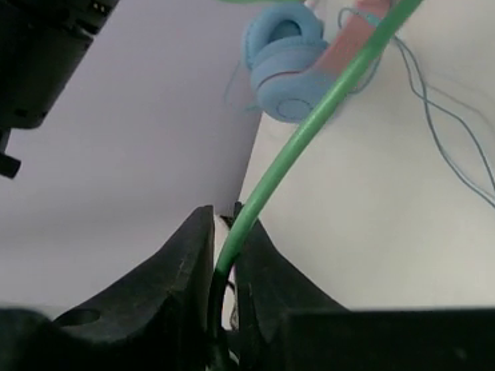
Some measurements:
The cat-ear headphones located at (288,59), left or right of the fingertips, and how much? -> That's 4.7 cm to the right.
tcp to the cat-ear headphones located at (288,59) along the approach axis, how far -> That'd be 27.3 cm.
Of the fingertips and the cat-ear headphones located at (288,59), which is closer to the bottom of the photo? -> The fingertips are nearer the bottom of the photo than the cat-ear headphones located at (288,59).
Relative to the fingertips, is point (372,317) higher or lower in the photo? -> Point (372,317) is lower in the photo.
